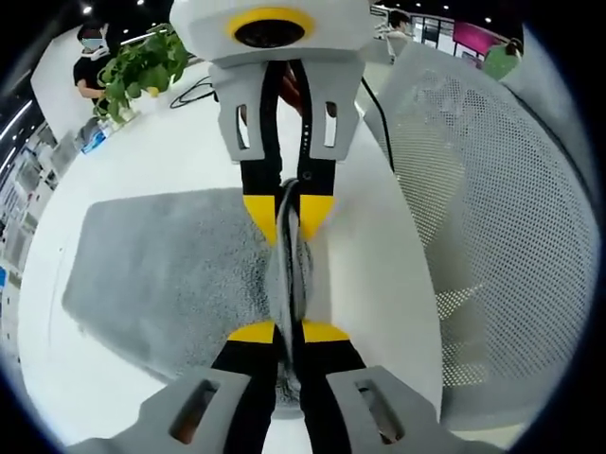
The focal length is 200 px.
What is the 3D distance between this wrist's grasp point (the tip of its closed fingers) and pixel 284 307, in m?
0.02

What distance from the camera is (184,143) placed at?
0.28m

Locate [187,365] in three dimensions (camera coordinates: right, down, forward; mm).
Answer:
(-78, 97, 104)

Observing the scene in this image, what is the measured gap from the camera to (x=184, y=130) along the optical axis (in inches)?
12.30

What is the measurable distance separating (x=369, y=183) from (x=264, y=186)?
13.1 centimetres

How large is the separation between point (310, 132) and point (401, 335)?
0.16m

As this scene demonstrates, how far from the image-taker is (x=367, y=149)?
23.7 cm

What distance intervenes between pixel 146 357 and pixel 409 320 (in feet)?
0.71

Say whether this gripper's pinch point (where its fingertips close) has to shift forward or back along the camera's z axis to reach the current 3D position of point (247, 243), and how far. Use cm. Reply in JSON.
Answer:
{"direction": "forward", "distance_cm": 3.4}

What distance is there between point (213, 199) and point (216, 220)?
2.6 centimetres

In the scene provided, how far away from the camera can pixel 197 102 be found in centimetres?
39.6

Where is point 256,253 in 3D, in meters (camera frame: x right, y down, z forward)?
(-0.031, 0.018, 0.152)

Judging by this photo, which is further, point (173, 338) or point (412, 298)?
point (412, 298)

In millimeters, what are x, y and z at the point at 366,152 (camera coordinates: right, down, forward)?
(90, -100, 234)

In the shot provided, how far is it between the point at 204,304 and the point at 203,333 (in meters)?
0.02

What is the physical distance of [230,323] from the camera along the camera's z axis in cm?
12.3

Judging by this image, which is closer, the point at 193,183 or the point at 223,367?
the point at 223,367

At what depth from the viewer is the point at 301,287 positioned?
12.4cm

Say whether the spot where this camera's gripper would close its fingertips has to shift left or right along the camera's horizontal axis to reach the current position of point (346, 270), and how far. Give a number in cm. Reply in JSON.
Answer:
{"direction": "right", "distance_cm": 4.2}

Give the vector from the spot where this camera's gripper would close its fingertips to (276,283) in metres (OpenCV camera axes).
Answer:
(-0.010, -0.016, 0.001)

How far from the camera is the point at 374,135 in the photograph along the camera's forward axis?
10.57 inches

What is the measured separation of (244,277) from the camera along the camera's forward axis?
142 millimetres

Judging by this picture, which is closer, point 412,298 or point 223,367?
point 223,367

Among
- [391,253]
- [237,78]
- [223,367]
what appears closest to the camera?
[223,367]

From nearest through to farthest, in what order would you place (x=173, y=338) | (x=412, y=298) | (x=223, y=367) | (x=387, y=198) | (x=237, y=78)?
(x=223, y=367) < (x=237, y=78) < (x=173, y=338) < (x=412, y=298) < (x=387, y=198)

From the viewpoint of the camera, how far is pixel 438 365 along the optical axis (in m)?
0.10

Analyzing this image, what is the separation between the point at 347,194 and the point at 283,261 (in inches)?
4.36
